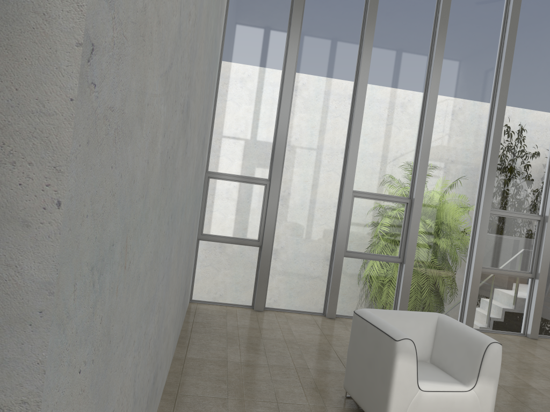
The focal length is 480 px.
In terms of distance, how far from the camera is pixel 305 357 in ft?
14.6

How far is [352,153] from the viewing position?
19.3 ft

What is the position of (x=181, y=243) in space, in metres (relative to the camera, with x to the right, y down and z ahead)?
(-0.66, 0.27, 3.39)

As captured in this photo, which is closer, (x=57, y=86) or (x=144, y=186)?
(x=57, y=86)

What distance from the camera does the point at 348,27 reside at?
591cm

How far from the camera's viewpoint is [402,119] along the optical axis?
6.04m

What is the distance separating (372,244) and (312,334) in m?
1.53

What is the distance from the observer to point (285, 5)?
581 centimetres

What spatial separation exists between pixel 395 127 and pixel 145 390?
4716mm

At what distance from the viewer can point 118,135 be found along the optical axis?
1069mm

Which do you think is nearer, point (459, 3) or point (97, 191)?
point (97, 191)

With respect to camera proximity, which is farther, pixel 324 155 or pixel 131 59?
pixel 324 155

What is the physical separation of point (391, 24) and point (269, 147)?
2.17 metres

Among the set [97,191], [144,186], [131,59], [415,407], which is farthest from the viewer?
[415,407]

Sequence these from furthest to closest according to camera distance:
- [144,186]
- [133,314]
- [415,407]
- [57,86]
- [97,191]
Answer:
[415,407]
[133,314]
[144,186]
[97,191]
[57,86]

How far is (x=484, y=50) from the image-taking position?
20.0 feet

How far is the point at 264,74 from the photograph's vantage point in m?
5.83

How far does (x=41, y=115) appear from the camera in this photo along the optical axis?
0.75m

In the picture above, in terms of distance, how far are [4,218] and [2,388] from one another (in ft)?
0.90

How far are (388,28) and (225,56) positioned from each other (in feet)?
6.79

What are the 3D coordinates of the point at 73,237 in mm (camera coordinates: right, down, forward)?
(-352, 55, 833)

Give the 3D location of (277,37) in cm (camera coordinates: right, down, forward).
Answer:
(4, -207, 582)

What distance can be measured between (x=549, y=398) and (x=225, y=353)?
2.89 metres
